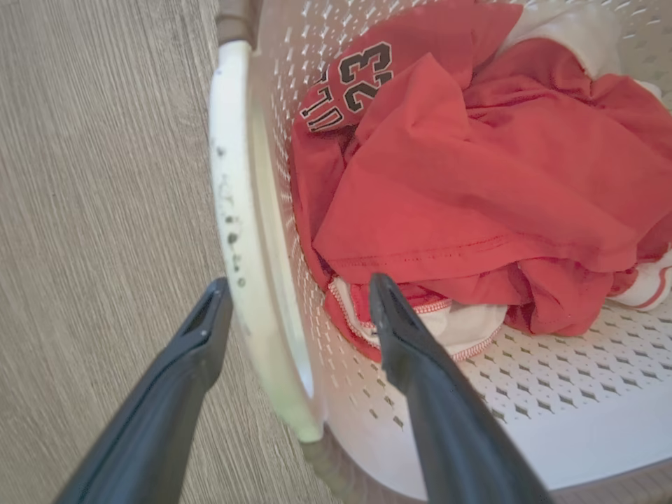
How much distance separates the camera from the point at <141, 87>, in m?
It's roughly 0.227 m from the lens.
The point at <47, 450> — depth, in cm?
Somewhere near 25.1 cm.
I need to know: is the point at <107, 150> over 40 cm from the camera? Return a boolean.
False
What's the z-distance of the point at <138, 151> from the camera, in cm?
Approximately 22.9 cm.
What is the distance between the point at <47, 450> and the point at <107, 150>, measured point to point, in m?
That's roughly 0.240 m.
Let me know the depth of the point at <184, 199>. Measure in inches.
Maybe 9.4 in.
